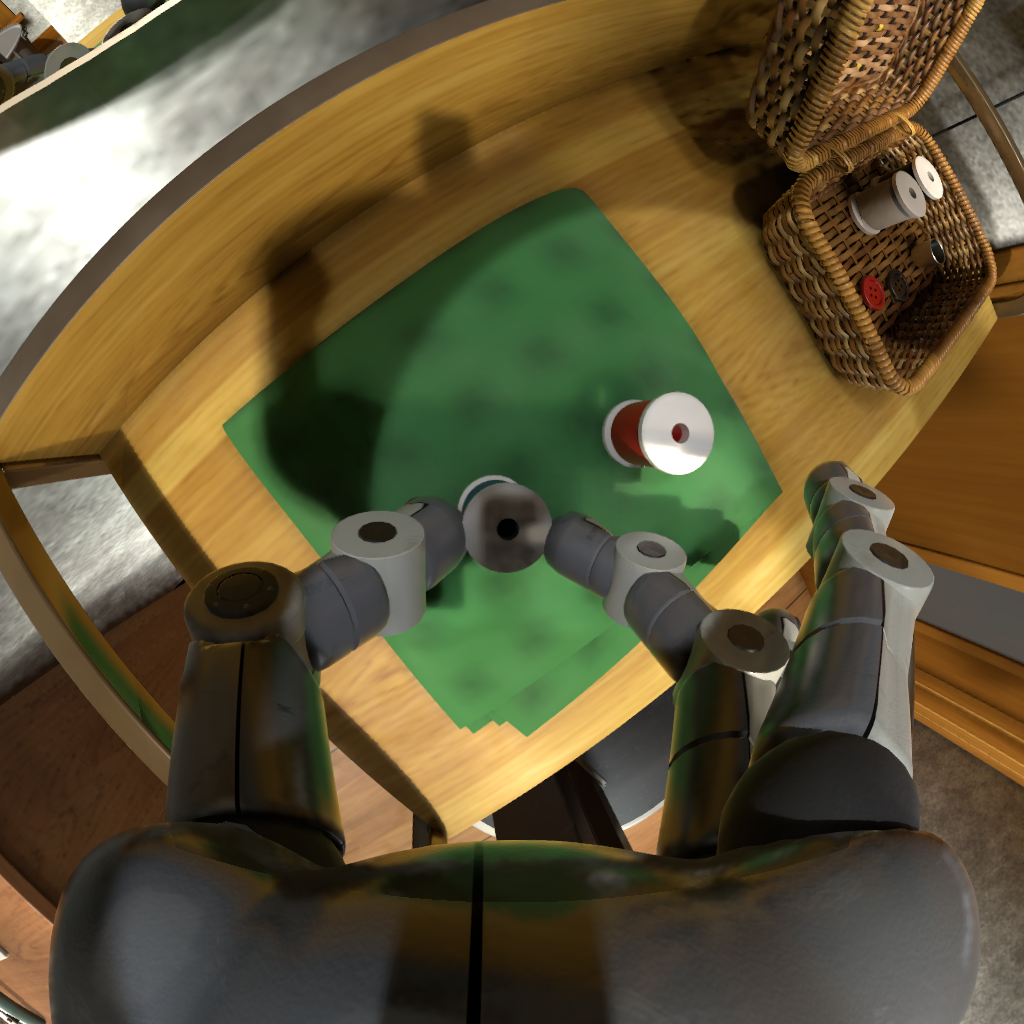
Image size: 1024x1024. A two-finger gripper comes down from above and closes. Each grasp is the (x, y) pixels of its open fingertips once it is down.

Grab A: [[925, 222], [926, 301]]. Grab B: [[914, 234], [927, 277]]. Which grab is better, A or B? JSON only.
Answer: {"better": "B", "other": "blocked"}

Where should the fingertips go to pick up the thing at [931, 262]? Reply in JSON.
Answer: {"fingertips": [[917, 275], [926, 238]]}

